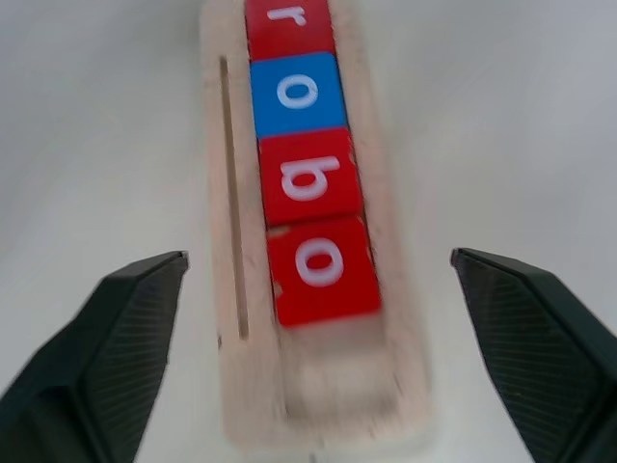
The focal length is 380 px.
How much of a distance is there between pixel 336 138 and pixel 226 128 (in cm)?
3.8

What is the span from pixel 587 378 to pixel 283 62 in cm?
12.0

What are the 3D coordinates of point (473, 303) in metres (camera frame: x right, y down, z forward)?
(0.042, 0.017, 0.092)

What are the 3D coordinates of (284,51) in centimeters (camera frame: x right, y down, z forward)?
(-0.6, -6.3, 13.2)

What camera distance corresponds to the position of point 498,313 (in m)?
0.08

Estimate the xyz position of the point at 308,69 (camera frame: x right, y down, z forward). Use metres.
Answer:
(0.002, -0.055, 0.129)

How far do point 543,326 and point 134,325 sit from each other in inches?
2.88

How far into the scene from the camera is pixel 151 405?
76mm

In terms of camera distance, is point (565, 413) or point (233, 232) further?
point (233, 232)

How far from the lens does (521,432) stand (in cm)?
7.6

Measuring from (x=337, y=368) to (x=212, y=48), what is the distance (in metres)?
0.12

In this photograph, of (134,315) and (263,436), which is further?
(263,436)

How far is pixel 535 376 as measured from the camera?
0.226ft

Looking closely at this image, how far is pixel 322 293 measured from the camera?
10.7 centimetres

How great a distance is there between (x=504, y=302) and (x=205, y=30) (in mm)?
133

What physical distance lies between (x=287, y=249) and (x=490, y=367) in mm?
59

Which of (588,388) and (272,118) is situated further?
(272,118)

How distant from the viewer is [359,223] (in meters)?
0.11

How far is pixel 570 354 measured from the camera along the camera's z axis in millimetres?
61

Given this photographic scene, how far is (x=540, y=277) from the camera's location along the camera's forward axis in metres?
0.07

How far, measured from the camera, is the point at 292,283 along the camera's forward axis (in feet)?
0.36
